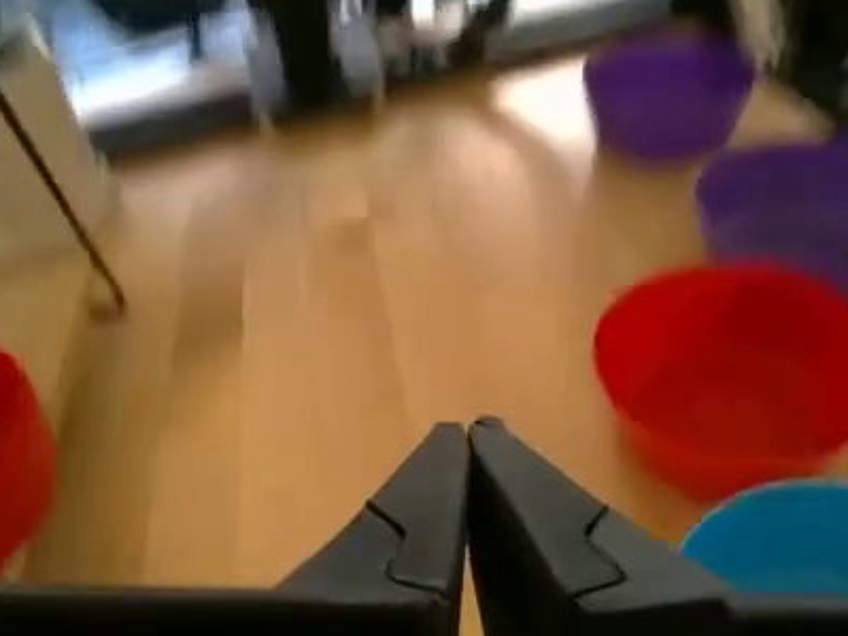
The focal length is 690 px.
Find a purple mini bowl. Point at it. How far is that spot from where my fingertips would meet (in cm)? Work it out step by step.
Where the fingertips would meet: at (465, 455), depth ≈ 11.0 cm
Purple mini bowl: at (666, 84), depth ≈ 53.3 cm
Ahead = object depth - fingertip depth = 53.3 - 11.0 = 42.3 cm
Right of the fingertips ≈ 19.6 cm
Down from the fingertips ≈ -21.4 cm
Distance = √(ahead² + right² + down²) = √(42.3² + 19.6² + (-21.4)²) = 51.3 cm
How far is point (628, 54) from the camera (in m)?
0.53
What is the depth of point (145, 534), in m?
0.35
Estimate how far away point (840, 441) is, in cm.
28.4
